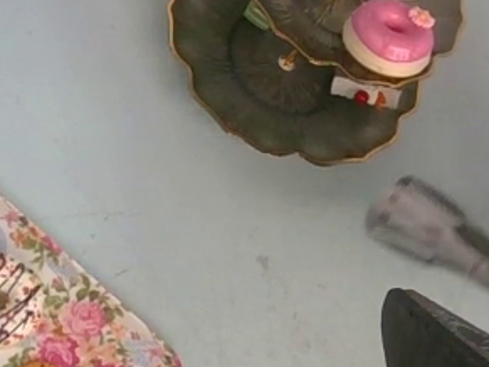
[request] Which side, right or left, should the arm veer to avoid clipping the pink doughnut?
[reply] Left.
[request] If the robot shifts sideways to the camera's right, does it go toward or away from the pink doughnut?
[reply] Toward.
